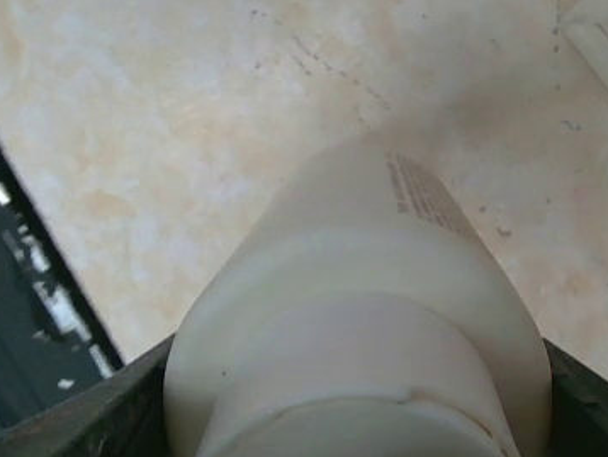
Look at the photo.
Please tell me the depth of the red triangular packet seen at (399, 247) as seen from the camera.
no red triangular packet in this image
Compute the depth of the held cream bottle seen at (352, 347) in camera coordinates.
9.3 centimetres
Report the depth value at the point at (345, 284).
11.1 centimetres
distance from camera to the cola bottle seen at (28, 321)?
no cola bottle visible
